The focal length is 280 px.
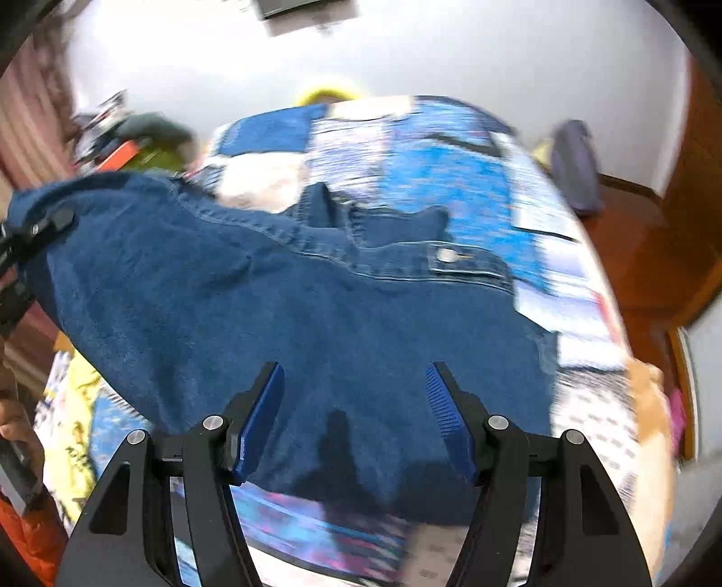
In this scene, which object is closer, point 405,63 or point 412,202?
point 412,202

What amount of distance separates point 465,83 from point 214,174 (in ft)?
3.793

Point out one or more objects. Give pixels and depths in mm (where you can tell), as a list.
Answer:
- patchwork bedspread (474, 181): 392 mm
- folded blue denim jacket (289, 316)
- purple bag (573, 163): 854 mm

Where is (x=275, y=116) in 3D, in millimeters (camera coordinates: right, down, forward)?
(-185, -434, 540)

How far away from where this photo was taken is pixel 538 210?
1.220 ft

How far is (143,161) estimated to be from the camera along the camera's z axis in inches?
41.59

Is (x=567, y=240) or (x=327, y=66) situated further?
(x=327, y=66)

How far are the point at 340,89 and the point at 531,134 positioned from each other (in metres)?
0.981

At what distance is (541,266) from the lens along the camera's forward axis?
0.328 m

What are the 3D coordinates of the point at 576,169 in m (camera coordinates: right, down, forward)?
(1.015, -0.590, 0.853)

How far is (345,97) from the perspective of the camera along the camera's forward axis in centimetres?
105.4

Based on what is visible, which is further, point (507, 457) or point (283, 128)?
point (283, 128)

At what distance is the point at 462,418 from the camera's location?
76mm

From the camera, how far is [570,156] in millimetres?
855

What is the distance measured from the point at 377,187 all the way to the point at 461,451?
40.2cm

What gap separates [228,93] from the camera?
1.047 metres

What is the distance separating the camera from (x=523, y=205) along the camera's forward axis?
377mm

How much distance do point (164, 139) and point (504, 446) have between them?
1.809 m
